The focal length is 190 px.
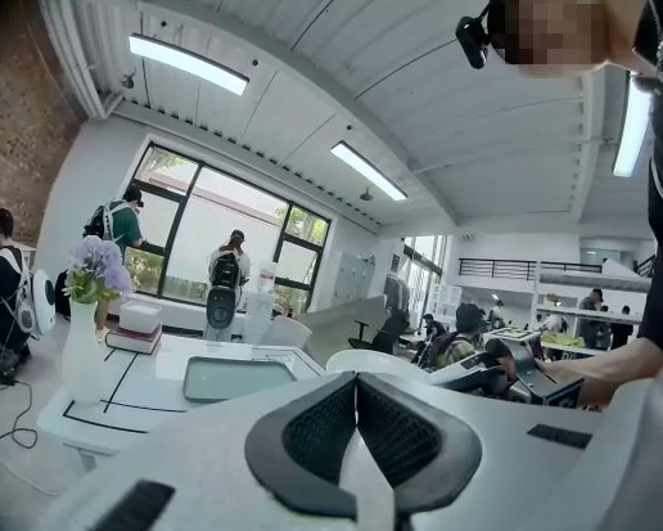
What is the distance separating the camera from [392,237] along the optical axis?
13.793 feet

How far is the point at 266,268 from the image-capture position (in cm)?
290.1

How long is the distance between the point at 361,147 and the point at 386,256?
9.753 feet

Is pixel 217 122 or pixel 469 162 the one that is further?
pixel 217 122

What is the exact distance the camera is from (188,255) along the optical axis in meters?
2.746

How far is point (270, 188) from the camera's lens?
10.925 feet

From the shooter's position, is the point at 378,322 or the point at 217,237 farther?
the point at 378,322

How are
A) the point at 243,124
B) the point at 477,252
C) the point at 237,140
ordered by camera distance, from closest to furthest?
the point at 243,124 → the point at 237,140 → the point at 477,252

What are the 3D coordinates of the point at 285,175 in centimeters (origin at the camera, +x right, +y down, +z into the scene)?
(-79.9, -154.4, 320.6)

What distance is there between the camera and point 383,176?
216.4 centimetres

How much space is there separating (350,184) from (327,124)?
1.251m

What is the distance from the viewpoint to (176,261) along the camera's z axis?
264.7cm

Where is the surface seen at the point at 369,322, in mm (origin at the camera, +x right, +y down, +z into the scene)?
(692, 1049, 3446)

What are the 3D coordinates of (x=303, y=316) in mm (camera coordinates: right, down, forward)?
(-431, 781, 2911)

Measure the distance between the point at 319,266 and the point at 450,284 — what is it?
4.355 m

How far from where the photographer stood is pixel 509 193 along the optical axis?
76.59 inches

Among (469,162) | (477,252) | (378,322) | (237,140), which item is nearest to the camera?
(469,162)

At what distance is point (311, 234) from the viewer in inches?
156.97

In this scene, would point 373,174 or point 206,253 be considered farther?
point 206,253

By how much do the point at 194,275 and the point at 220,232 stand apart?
806mm

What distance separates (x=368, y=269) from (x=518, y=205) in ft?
9.476

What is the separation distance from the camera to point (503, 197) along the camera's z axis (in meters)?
2.081

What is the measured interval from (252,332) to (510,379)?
3070 millimetres
